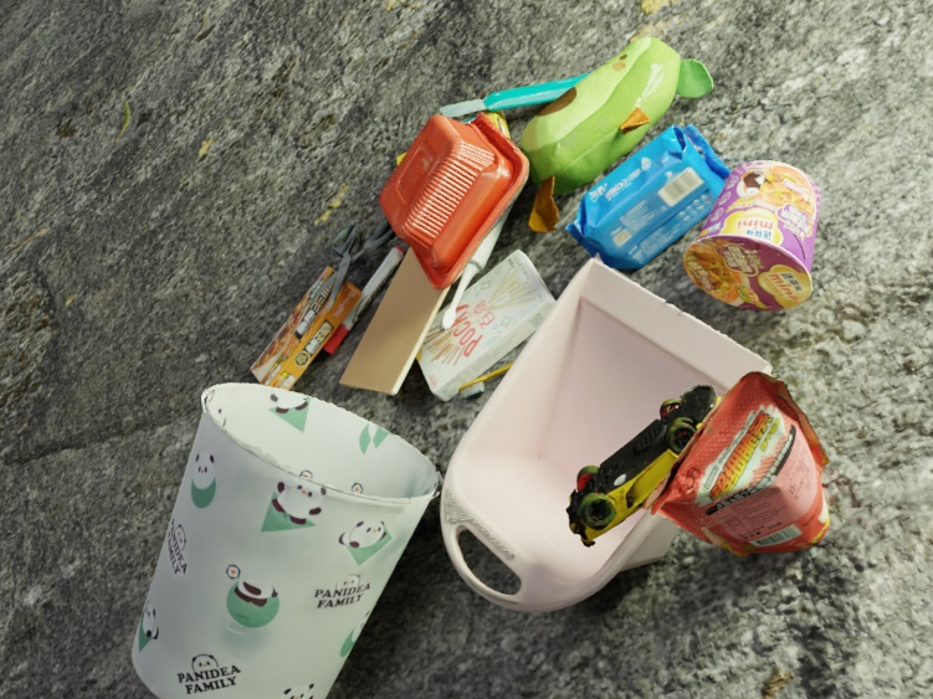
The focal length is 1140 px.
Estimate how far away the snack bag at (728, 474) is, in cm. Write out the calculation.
Edges: (786, 385), (696, 537)
True size ≈ 13.1 cm
Size in the image = √((786 - 696)² + (537 - 385)²) = 177 px
Distance = focal length × true size / size in the image = 1140 × 13.1 / 177 = 84.4 cm
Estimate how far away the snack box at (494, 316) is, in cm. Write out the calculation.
Edges: (424, 377), (541, 276)
True size ≈ 16.0 cm
Size in the image = √((541 - 424)² + (377 - 276)²) = 155 px
Distance = focal length × true size / size in the image = 1140 × 16.0 / 155 = 117.7 cm
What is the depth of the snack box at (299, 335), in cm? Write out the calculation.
Edges: (346, 281), (266, 385)
True size ≈ 15.1 cm
Size in the image = √((346 - 266)² + (385 - 281)²) = 131 px
Distance = focal length × true size / size in the image = 1140 × 15.1 / 131 = 131.4 cm
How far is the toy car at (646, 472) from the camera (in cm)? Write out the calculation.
Edges: (568, 519), (717, 399)
True size ≈ 14.6 cm
Size in the image = √((717 - 568)² + (519 - 399)²) = 191 px
Distance = focal length × true size / size in the image = 1140 × 14.6 / 191 = 87.1 cm
